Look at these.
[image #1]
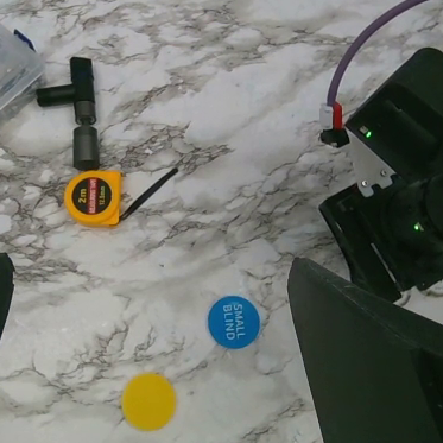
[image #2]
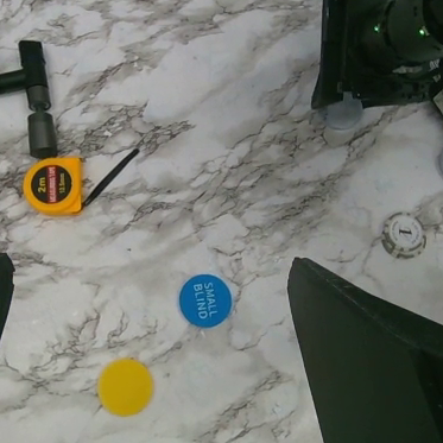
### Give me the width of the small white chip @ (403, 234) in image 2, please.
4.0 cm

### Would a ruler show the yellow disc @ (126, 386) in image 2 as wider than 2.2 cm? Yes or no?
Yes

